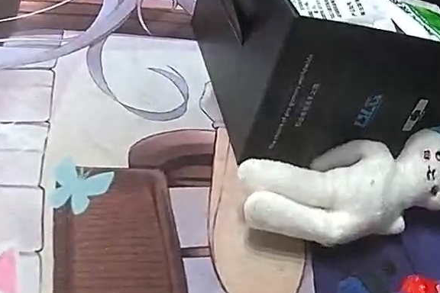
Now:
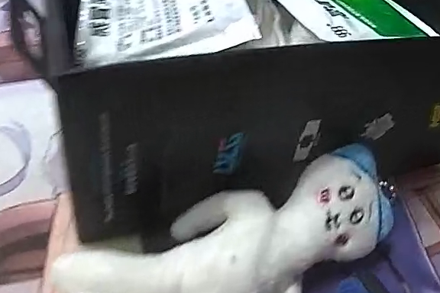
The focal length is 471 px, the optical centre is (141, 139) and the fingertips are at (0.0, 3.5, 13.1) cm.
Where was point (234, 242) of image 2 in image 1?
[372, 171]
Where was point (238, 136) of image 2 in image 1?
[379, 97]
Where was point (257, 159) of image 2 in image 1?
[380, 122]
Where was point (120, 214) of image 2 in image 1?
[279, 144]
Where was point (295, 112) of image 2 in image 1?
[413, 91]
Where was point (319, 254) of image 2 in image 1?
[419, 198]
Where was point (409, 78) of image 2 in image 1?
out of view
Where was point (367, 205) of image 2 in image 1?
out of view
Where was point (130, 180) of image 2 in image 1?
[302, 114]
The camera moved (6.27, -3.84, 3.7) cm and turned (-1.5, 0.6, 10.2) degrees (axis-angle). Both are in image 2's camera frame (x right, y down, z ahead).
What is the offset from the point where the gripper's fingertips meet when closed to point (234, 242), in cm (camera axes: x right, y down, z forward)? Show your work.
Match in image 1: (372, 171)
Lens distortion: too large to triangulate
Estimated depth ≈ 13.4 cm
Right of the camera = (x - centre x) · depth / focal length = (234 - 141) · 13.4 / 471 = 2.6 cm
Down from the camera = (y - centre y) · depth / focal length = (242 - 139) · 13.4 / 471 = 2.9 cm
Offset = (right, down, depth) - fingertips = (2.6, 2.9, 13.4) - (0.0, 3.5, 13.1) = (2.6, -0.6, 0.3) cm
Is that point where the fingertips would close? maybe
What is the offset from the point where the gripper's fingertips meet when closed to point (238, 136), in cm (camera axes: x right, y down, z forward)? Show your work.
Match in image 1: (379, 97)
Lens distortion: too large to triangulate
Estimated depth ≈ 14.3 cm
Right of the camera = (x - centre x) · depth / focal length = (238 - 141) · 14.3 / 471 = 2.9 cm
Down from the camera = (y - centre y) · depth / focal length = (136 - 139) · 14.3 / 471 = -0.1 cm
Offset = (right, down, depth) - fingertips = (2.9, -0.1, 14.3) - (0.0, 3.5, 13.1) = (2.9, -3.6, 1.2) cm
Is that point where the fingertips would close? no
